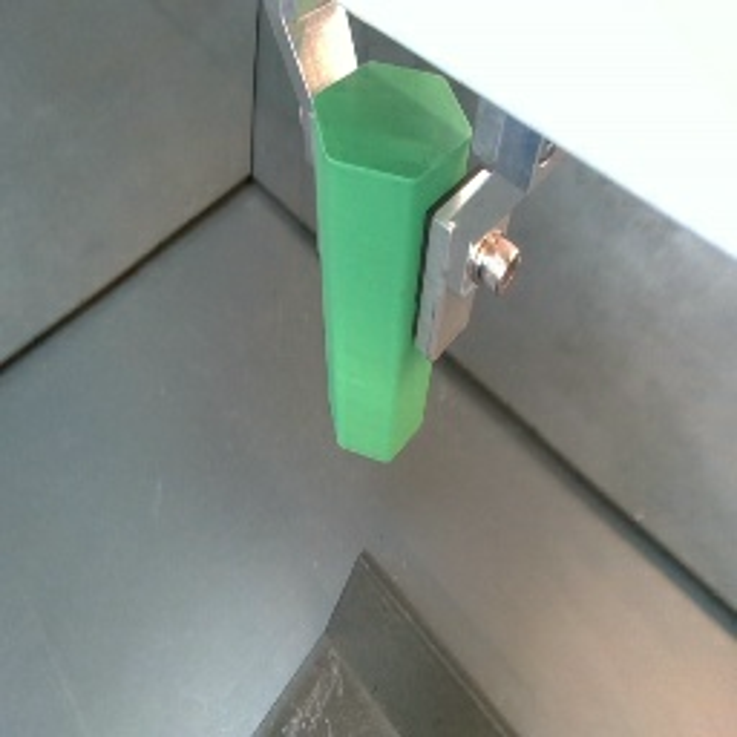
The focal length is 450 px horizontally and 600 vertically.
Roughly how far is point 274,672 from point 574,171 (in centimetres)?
26.4

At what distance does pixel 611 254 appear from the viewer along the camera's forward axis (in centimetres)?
25.2

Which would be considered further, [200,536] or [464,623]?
[200,536]

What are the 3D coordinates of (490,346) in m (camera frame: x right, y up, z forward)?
(0.083, 0.012, 0.285)

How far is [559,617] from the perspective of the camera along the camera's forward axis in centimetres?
23.5

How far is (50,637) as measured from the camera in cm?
23.0

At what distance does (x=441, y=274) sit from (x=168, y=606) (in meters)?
0.203

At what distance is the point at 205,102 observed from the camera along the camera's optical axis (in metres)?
0.365

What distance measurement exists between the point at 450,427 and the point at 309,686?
0.139 metres

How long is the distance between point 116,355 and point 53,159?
0.364ft

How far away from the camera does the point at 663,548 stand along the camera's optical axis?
24.2 centimetres

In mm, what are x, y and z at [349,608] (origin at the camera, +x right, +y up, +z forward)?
(-5, -85, 215)

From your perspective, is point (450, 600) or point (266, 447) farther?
point (266, 447)

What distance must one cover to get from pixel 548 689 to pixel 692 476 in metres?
0.113

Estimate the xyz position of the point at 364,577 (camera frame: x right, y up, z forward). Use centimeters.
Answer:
(0.2, -7.2, 21.0)

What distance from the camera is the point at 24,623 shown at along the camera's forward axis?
9.19 inches

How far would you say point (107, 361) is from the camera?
0.309 metres

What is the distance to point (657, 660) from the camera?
0.226 meters

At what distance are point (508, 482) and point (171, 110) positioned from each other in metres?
0.322

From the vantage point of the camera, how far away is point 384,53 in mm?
308

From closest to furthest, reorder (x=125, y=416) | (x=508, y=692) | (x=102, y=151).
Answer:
(x=508, y=692) < (x=125, y=416) < (x=102, y=151)

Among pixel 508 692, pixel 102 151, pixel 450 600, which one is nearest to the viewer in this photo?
pixel 508 692
